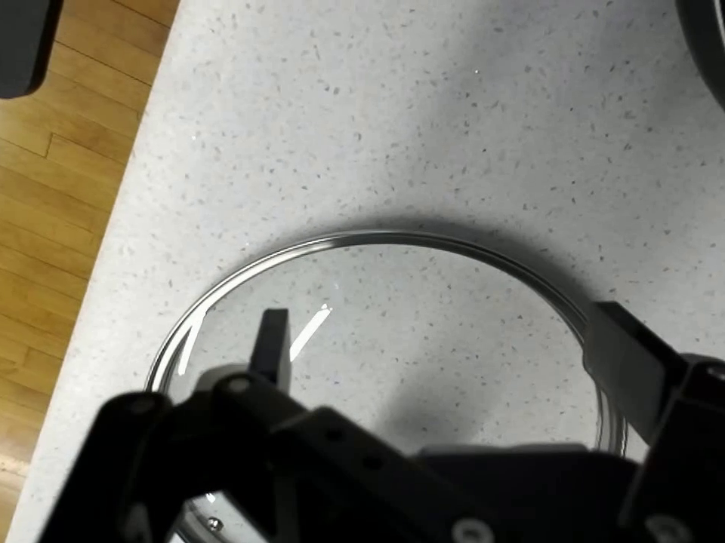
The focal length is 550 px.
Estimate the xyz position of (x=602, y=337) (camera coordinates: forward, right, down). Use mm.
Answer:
(155, 65, 18)

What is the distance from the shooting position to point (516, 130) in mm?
264

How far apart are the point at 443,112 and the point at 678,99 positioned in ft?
0.352

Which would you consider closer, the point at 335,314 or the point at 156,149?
the point at 156,149

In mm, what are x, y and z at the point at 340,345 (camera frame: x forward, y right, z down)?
(308, -13, 42)

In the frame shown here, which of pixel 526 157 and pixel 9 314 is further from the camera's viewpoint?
pixel 9 314

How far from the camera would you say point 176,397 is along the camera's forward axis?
0.319m

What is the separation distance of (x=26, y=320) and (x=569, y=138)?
1.353 m

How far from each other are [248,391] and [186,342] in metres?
0.212

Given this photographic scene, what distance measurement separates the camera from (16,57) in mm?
292

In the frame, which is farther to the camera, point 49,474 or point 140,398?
point 49,474

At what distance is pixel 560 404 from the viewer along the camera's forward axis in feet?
1.071

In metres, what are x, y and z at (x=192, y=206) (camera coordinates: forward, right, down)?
(0.275, -0.086, -0.033)

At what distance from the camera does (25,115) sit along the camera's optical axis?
3.557 ft

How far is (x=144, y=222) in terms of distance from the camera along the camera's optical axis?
278mm

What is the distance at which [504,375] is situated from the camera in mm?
318

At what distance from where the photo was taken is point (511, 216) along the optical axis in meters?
0.281

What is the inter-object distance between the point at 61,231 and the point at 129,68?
0.394m

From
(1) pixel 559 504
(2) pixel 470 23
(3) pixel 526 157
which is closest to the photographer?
(1) pixel 559 504

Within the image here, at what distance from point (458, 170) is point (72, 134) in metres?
1.074

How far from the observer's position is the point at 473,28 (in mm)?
246

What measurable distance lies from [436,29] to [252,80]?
0.086m

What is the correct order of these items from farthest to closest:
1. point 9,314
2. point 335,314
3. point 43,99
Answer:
point 9,314
point 43,99
point 335,314
